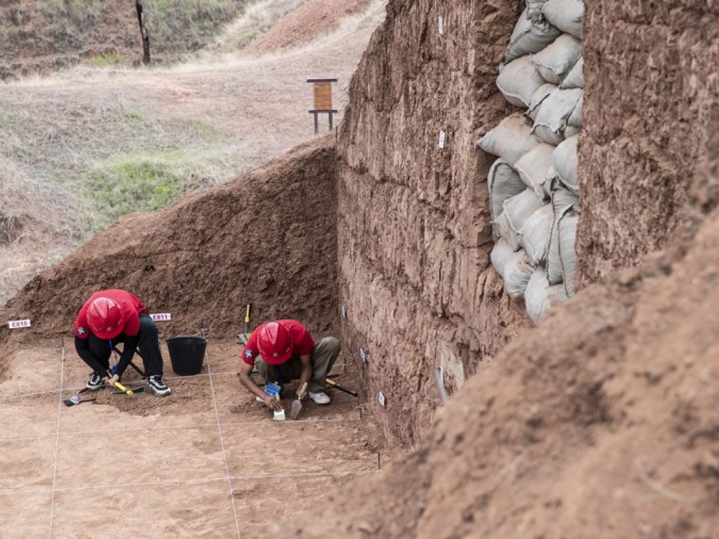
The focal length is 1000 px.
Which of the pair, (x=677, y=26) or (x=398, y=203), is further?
(x=398, y=203)

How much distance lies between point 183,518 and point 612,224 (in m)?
3.38

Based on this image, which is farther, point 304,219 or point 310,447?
point 304,219

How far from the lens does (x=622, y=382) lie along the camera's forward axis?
1.58m

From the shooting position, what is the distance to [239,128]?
55.4ft

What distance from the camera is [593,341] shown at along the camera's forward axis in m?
1.75

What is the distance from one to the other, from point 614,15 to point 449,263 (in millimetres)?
2147

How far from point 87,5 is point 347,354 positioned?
22526mm

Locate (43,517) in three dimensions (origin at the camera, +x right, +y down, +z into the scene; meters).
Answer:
(-1.72, 1.34, 5.44)

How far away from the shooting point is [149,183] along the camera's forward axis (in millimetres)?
13470

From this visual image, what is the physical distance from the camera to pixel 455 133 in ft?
15.6

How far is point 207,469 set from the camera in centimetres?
609

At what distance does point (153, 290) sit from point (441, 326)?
4419 mm

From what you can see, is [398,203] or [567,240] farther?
[398,203]

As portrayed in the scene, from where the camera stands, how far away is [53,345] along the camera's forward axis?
8843mm

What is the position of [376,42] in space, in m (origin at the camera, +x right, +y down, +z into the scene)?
(0.11, -1.45, 6.40)

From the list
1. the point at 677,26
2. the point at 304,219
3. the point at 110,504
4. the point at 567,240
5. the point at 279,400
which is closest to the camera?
the point at 677,26

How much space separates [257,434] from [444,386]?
207cm

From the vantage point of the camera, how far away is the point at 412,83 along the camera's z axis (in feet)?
18.3

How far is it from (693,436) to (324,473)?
4.74 metres

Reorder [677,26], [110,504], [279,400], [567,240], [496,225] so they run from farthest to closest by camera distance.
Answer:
[279,400], [110,504], [496,225], [567,240], [677,26]

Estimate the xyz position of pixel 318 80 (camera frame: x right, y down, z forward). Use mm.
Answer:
(-539, -2479, 13122)

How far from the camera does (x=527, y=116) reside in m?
4.06
